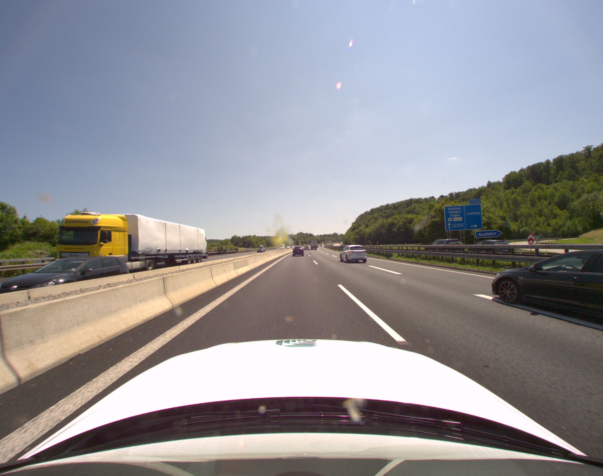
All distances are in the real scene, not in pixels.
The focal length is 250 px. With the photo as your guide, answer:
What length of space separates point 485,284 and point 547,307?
14.1 ft

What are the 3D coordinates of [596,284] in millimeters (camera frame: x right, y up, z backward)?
(5462, -859, -4850)

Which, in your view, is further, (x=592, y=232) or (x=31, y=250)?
(x=592, y=232)

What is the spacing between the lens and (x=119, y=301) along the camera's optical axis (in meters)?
4.63

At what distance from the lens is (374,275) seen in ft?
42.8

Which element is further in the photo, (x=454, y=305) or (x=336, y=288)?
(x=336, y=288)

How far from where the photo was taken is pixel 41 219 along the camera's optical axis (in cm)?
4731

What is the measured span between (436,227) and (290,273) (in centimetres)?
5674

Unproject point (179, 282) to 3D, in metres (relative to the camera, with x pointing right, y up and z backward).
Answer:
(-3.51, -1.25, -7.07)

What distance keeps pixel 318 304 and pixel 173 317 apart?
11.4 feet

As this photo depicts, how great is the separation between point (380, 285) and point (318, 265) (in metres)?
9.87

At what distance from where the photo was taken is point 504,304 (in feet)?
21.3

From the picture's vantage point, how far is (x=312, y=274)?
45.1ft

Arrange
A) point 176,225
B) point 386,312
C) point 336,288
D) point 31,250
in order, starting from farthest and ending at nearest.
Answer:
point 31,250
point 176,225
point 336,288
point 386,312

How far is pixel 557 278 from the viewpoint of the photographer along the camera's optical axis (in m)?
5.46

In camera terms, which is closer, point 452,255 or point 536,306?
point 536,306

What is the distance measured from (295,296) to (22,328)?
5.76 m

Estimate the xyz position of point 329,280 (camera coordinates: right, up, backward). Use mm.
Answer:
(1225, -1864, -11111)

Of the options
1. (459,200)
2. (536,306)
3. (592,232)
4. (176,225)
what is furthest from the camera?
(592,232)

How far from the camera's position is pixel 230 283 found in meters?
10.4

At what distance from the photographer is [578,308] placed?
16.6 ft

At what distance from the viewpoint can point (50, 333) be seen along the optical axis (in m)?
3.27

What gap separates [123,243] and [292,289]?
13.4 metres
